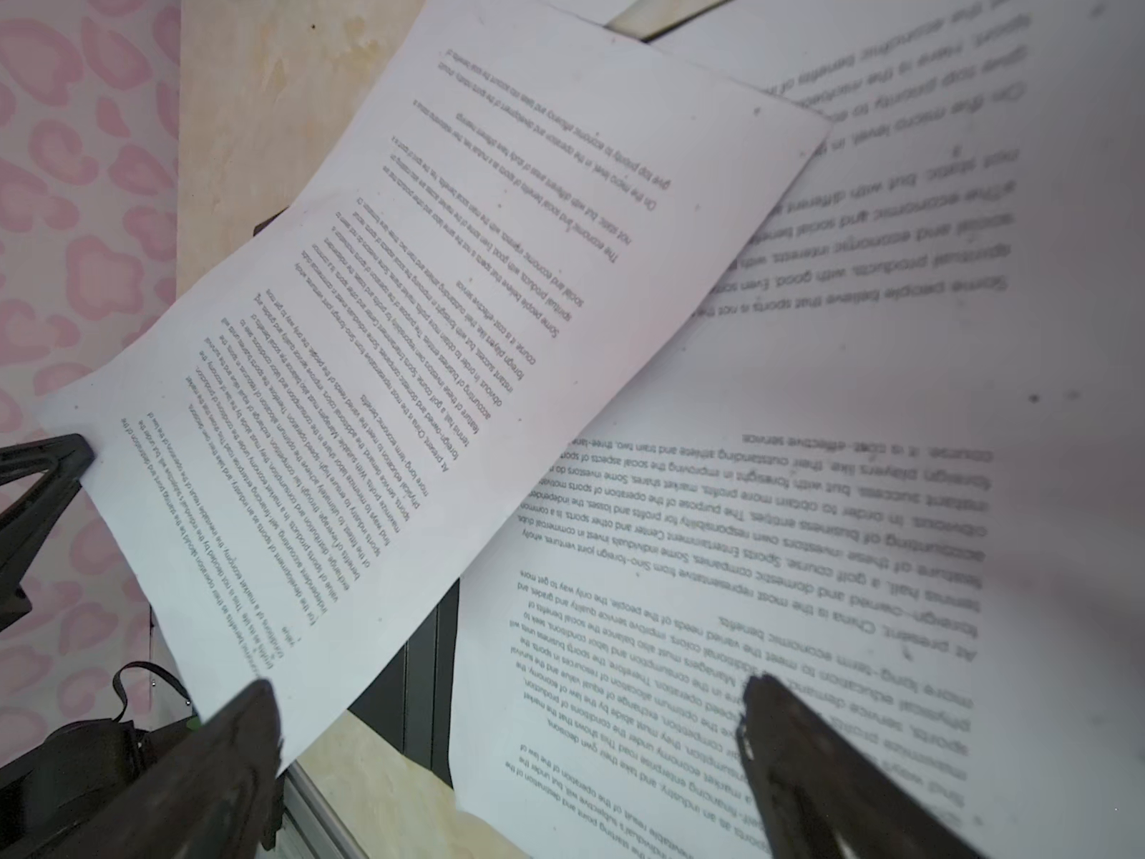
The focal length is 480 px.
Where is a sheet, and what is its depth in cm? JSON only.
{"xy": [343, 406], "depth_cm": 21.3}
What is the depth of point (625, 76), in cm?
16.8
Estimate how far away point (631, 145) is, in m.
0.17
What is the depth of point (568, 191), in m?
0.18
